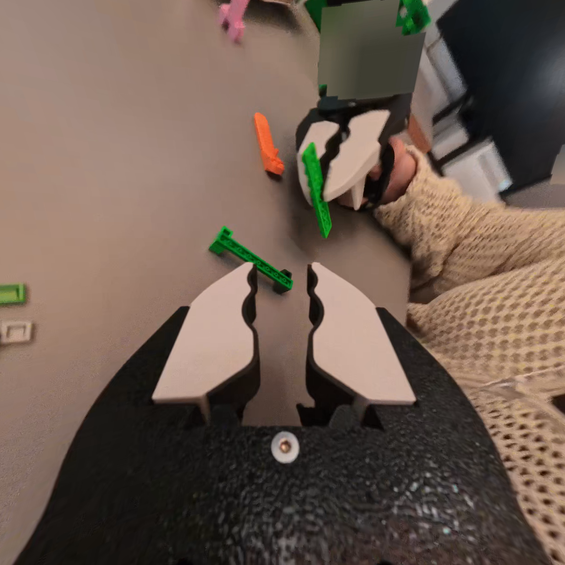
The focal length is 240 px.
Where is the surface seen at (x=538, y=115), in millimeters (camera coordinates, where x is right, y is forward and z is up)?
(2123, 1962, 1380)

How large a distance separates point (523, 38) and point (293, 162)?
282.1cm

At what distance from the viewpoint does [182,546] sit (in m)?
0.04

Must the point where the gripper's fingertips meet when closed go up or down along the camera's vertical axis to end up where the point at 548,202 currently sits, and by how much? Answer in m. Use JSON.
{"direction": "up", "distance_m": 0.261}

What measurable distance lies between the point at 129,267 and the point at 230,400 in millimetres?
96

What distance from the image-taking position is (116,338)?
0.11 metres

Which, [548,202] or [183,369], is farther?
[548,202]

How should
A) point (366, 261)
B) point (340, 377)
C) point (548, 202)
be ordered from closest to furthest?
point (340, 377) → point (366, 261) → point (548, 202)

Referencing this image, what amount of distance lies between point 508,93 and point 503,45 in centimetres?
33.7

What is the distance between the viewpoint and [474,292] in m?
0.28

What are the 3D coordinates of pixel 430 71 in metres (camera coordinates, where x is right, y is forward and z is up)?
(1.816, 2.911, 2.586)

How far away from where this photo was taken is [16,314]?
94 millimetres

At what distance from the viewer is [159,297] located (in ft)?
0.43

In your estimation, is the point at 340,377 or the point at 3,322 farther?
the point at 3,322

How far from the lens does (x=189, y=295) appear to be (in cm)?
14.1

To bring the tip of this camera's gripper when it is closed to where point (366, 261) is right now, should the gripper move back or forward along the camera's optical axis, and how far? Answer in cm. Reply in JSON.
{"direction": "forward", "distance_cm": 15.4}

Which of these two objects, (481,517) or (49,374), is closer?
(481,517)

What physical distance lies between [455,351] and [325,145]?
25.7cm

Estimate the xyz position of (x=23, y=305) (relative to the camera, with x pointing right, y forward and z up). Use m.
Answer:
(-0.105, 0.096, -0.009)

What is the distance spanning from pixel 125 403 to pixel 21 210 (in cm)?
10.7

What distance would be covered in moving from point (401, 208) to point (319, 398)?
0.32 metres

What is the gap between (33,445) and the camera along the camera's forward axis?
8.6 centimetres

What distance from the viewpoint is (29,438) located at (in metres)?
0.09

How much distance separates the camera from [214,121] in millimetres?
203

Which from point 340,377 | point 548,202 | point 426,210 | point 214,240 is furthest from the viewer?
point 548,202

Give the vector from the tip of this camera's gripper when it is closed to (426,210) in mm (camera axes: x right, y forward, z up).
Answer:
(197, 181, 89)

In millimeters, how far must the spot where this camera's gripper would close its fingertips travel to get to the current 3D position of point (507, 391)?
222
